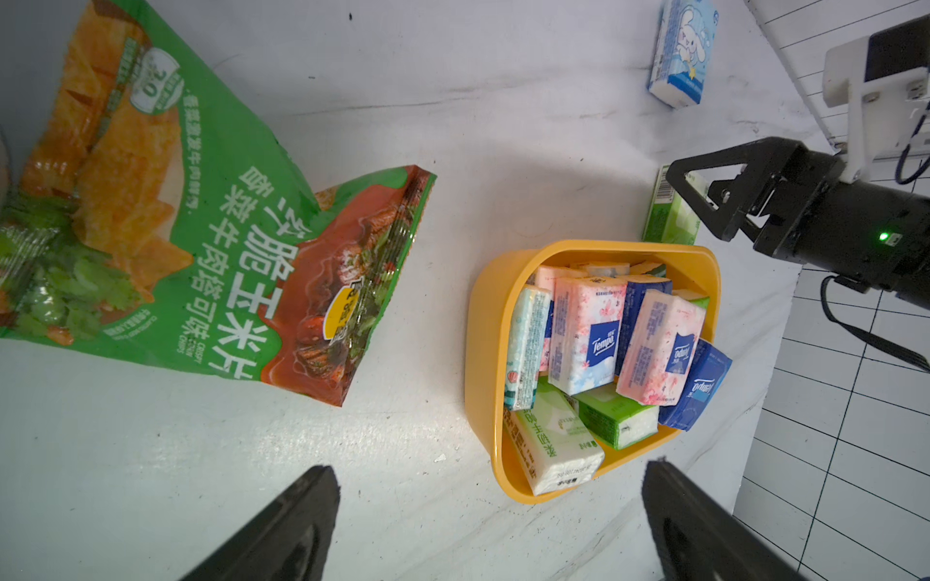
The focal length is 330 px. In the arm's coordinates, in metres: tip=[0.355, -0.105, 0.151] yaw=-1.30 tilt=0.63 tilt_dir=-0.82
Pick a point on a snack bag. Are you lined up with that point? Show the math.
Snack bag: at (179, 257)
Going straight down, the gripper lands at: (366, 342)
Gap right in the picture ~ -0.073 m
Gap up in the picture ~ 0.058 m
Picture right, in the arm's axes = (cos(yaw), sin(yaw)) = (cos(-1.30), sin(-1.30)) = (0.267, -0.964)
Picture up, in the arm's axes = (-sin(yaw), cos(yaw)) = (0.964, 0.267)
Move = gap right * picture right + gap up * picture up = -0.073 * (0.267, -0.964) + 0.058 * (0.964, 0.267) = (0.036, 0.086) m
New position = tip + move = (0.355, -0.105) + (0.036, 0.086) = (0.391, -0.019) m
Distance to move = sqrt(0.036**2 + 0.086**2) = 0.093 m
Lined up (within 0.02 m)? 0.093 >= 0.02, so no
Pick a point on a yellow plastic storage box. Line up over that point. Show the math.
Yellow plastic storage box: at (692, 267)
Going straight down, the gripper lands at: (366, 342)
Gap right in the picture ~ 0.269 m
Gap up in the picture ~ 0.031 m
Picture right, in the arm's axes = (cos(yaw), sin(yaw)) = (cos(-1.30), sin(-1.30)) = (0.267, -0.964)
Picture up, in the arm's axes = (-sin(yaw), cos(yaw)) = (0.964, 0.267)
Move = gap right * picture right + gap up * picture up = 0.269 * (0.267, -0.964) + 0.031 * (0.964, 0.267) = (0.102, -0.251) m
New position = tip + move = (0.355, -0.105) + (0.102, -0.251) = (0.457, -0.356) m
Distance to move = sqrt(0.102**2 + (-0.251)**2) = 0.271 m
Lined up before moving (within 0.02 m)? 0.271 >= 0.02, so no
